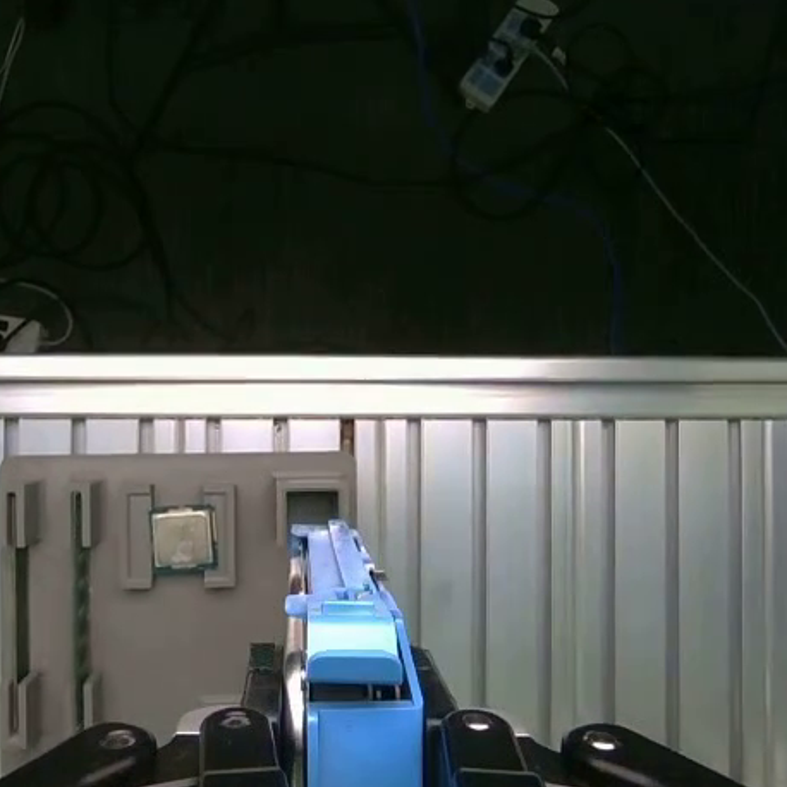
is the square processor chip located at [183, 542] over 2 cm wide Yes
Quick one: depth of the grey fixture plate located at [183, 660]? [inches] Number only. 15.5
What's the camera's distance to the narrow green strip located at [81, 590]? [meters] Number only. 0.382
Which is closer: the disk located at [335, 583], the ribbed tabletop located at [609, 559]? disk
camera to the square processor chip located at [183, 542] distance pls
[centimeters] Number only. 38.1
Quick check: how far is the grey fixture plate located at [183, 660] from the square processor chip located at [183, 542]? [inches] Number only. 2.9
